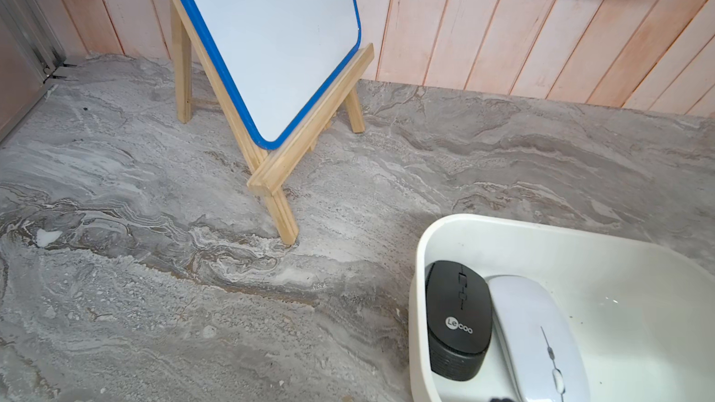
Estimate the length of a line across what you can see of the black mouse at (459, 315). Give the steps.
Actual size ~ 9.0 cm
Edges: (458, 263), (461, 380)
Apparent size = sqrt((461 - 458)**2 + (380 - 263)**2) = 117 px
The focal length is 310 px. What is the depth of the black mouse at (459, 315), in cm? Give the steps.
Depth = focal length * actual size / apparent size = 310 * 9.0 / 117 = 23.8 cm
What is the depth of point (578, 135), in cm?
43.2
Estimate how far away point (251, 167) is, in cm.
24.5
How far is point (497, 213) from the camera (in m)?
0.340
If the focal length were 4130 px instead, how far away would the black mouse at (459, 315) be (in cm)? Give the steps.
Depth = focal length * actual size / apparent size = 4130 * 9.0 / 117 = 317.7 cm
